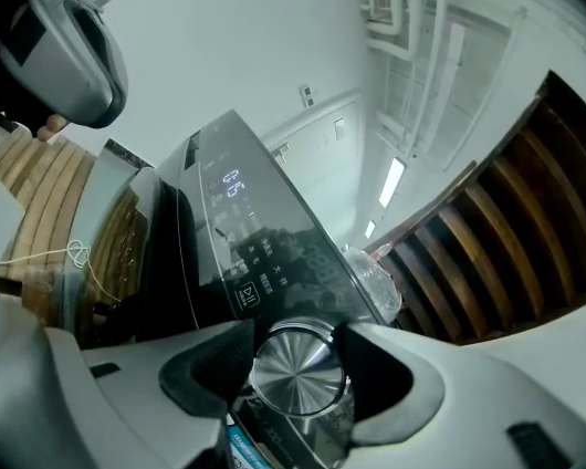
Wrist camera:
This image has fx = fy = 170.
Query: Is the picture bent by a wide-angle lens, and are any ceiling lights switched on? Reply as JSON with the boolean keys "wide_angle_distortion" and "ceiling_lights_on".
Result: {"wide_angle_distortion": true, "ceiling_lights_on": true}
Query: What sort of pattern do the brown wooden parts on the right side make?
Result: Parallel slats or stripes
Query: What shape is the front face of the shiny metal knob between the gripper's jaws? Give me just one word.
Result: Round
Query: How distant is pixel (375,176) from the steel dial at pixel (297,374) (cm)? Round it.
Result: Approximately 343 centimeters.
Query: Camera distance of pixel (227,238) (cm)? Round it.
Result: Approximately 14 centimeters.
